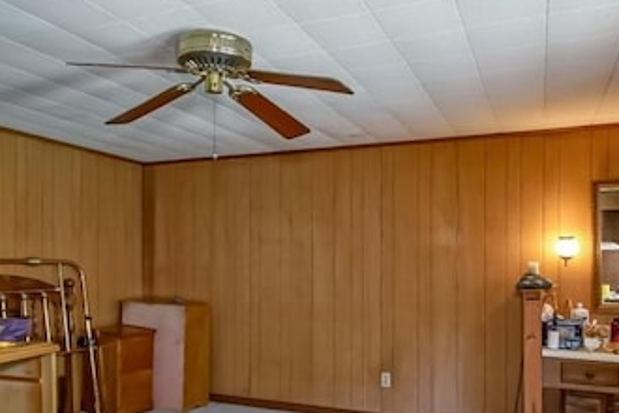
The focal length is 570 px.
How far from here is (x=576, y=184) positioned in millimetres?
4296

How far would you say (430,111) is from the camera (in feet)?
13.0

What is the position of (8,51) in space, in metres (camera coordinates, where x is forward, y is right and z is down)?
(2.87, -1.48, -0.75)

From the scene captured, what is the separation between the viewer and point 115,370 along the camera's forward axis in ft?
15.9

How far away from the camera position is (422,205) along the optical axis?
4762mm

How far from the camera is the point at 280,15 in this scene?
2453 mm

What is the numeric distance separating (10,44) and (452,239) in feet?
11.0

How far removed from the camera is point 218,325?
5.52 m

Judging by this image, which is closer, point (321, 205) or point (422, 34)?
point (422, 34)

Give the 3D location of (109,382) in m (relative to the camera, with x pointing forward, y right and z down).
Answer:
(4.86, -1.74, 1.54)

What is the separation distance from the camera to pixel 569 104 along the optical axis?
3.73m

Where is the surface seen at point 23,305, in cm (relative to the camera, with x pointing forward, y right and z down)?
(460, -233, 81)

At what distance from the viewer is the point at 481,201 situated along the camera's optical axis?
15.0 feet

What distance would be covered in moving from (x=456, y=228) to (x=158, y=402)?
312cm

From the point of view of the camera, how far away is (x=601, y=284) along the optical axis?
4.14 m

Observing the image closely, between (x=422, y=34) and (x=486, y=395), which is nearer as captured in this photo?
(x=422, y=34)

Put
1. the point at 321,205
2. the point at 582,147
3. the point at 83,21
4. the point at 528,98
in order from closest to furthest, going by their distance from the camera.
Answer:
the point at 83,21, the point at 528,98, the point at 582,147, the point at 321,205

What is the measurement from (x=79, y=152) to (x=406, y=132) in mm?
2937

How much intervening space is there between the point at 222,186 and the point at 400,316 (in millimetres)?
2159

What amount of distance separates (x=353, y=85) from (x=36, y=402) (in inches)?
93.2

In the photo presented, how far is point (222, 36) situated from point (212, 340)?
366cm

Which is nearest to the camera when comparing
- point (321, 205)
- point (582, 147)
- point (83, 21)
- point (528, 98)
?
point (83, 21)

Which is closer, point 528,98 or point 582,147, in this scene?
point 528,98
